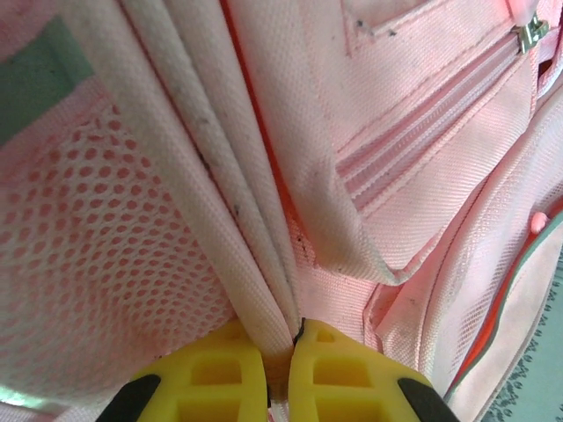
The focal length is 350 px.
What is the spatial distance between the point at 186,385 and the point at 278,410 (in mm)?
30

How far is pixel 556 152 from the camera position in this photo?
0.714ft

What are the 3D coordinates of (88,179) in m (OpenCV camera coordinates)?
(-0.041, -0.007, 0.075)

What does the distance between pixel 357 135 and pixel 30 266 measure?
0.10 meters

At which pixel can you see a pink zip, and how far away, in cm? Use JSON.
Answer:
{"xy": [422, 132], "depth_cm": 13.7}

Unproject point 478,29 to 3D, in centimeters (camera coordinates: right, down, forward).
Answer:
(9.0, -8.2, 15.2)

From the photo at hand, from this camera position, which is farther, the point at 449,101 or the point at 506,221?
the point at 506,221

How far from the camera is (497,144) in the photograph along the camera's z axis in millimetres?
173

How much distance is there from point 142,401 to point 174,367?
0.036ft

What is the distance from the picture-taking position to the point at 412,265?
138 millimetres

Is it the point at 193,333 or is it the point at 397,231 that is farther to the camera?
the point at 397,231

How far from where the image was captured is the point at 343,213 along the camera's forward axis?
0.313 feet

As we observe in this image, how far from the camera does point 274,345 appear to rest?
0.08m

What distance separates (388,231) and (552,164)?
16.8cm

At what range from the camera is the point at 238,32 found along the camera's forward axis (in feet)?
0.23

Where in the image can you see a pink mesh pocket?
(98, 237)

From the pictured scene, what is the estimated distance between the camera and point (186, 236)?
83mm

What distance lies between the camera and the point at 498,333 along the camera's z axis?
20.3cm
